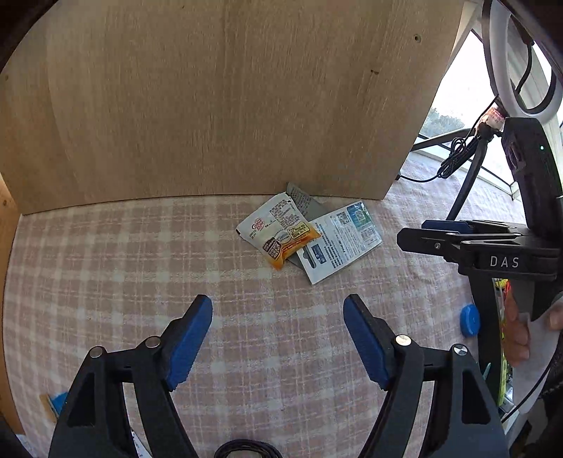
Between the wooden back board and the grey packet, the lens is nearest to the wooden back board.
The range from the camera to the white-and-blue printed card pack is 207 millimetres.
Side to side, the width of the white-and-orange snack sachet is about 52 millimetres.
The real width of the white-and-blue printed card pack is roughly 54 millimetres.
